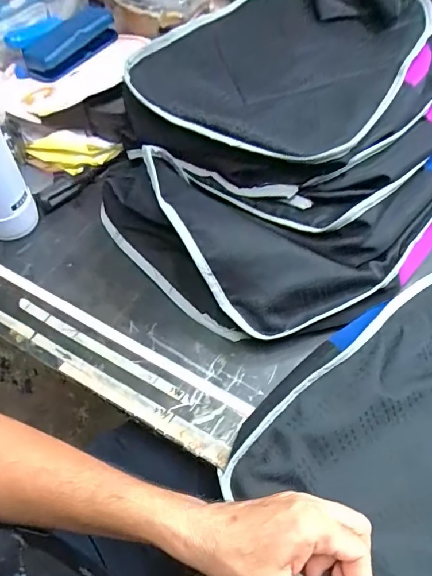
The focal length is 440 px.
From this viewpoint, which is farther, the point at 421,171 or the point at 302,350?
the point at 421,171

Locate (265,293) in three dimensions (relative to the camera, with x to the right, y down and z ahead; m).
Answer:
(0.056, 0.013, 0.502)

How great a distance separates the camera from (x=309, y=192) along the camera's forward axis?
549mm

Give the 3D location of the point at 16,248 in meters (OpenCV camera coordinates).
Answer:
(-0.262, -0.041, 0.619)

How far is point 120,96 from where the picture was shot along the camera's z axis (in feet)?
2.226

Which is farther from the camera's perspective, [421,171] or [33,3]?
[33,3]

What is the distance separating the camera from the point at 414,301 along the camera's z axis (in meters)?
0.487

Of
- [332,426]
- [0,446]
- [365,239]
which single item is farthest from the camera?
[365,239]

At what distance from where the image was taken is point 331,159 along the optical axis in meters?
0.516

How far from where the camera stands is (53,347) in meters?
0.527

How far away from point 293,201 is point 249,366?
197mm

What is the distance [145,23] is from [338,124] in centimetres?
40.5

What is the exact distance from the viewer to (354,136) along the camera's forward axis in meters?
0.518

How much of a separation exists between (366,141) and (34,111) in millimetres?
472

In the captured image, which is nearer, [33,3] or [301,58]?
[301,58]

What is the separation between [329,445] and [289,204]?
28.4 centimetres

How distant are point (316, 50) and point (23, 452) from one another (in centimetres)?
61.4

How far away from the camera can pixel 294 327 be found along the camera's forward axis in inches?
19.94

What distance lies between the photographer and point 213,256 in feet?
1.653

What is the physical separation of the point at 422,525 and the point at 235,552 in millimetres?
193

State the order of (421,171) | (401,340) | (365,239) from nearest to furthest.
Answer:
(401,340) → (365,239) → (421,171)

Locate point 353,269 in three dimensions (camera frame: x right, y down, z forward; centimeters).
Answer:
(15.7, -1.4, 52.0)

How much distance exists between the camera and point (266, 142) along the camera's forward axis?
1.738 feet
